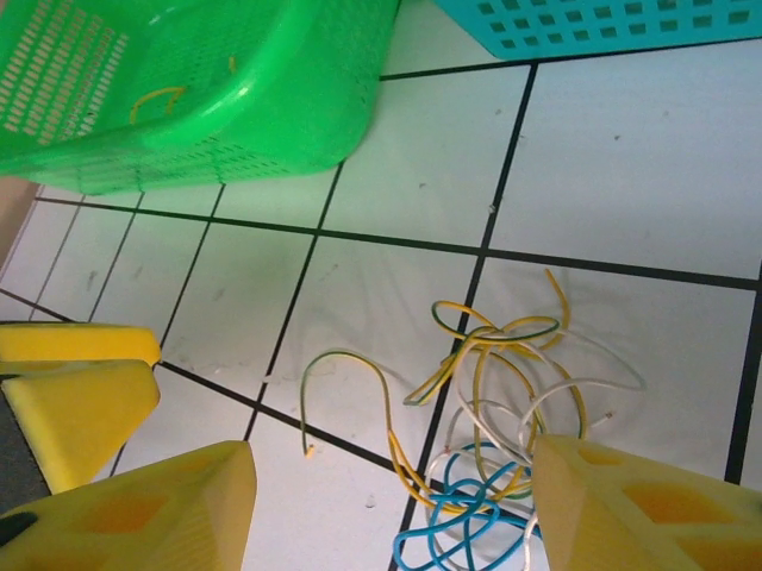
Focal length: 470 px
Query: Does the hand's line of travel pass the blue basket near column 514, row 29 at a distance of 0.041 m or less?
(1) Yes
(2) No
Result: 2
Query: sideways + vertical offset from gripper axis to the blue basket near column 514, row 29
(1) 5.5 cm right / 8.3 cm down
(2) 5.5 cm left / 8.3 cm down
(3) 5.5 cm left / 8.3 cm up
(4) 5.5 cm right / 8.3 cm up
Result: 4
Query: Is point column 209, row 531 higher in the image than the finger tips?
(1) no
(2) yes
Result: 1
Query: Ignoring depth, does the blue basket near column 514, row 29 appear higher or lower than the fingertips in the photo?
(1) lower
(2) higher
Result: 2
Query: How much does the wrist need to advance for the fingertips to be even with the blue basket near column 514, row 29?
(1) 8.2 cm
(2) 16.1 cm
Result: 2
